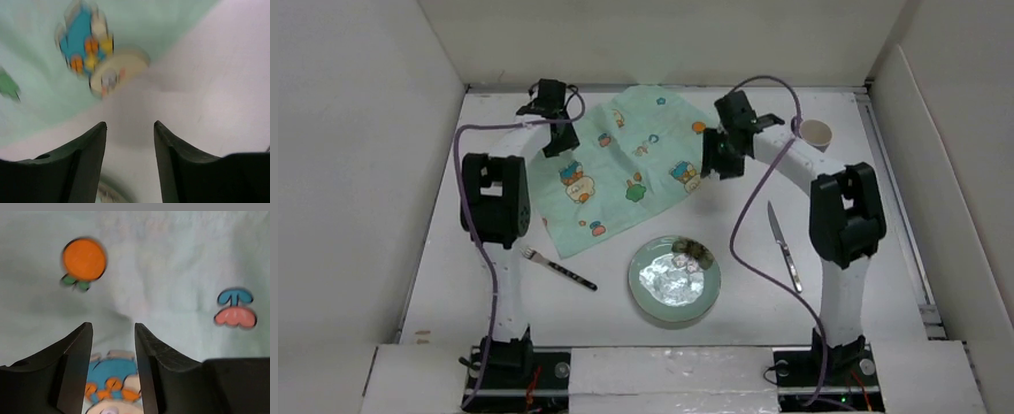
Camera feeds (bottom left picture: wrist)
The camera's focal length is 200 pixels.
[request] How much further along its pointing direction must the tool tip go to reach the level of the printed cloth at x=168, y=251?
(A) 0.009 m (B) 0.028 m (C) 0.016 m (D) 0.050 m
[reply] (D) 0.050 m
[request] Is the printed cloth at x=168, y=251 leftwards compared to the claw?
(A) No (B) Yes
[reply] (A) No
